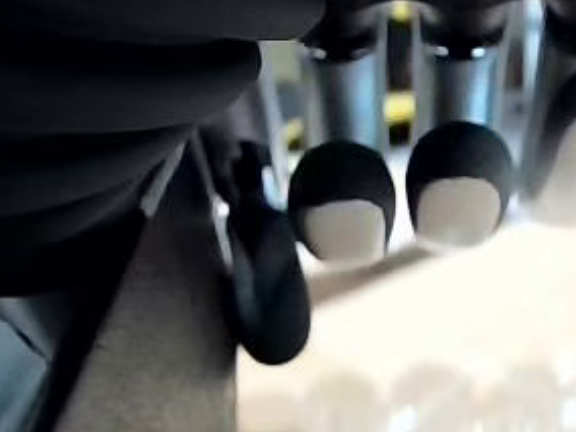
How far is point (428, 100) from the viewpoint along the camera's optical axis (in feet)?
0.435

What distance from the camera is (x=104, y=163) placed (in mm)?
70

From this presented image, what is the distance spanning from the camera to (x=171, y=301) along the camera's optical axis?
9.1 cm

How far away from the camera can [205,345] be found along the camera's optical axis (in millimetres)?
101

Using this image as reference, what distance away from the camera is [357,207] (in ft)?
0.414

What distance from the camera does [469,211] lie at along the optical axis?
5.08 inches

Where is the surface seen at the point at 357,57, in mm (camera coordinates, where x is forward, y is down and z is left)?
(127, -32, -15)

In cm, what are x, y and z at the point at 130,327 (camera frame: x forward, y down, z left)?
(7.7, 1.4, 1.9)

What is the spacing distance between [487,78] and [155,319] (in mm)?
82

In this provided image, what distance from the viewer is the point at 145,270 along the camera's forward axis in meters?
0.084

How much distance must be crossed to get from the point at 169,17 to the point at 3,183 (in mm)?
25

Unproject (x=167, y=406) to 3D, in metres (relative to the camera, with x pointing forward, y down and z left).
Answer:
(0.084, 0.026, 0.016)

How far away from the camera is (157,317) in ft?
0.280

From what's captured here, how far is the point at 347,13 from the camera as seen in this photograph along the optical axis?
4.40 inches
